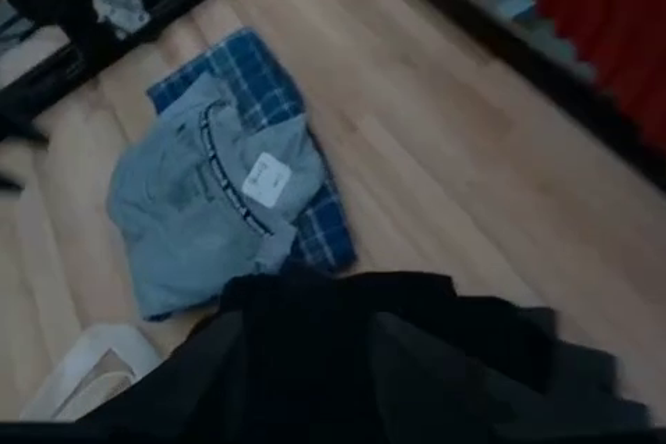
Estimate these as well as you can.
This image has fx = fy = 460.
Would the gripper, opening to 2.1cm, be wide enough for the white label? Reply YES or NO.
NO.
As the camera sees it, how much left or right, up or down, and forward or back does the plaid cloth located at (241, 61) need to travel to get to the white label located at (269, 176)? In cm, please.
2.9 right, 12.7 down, 4.3 back
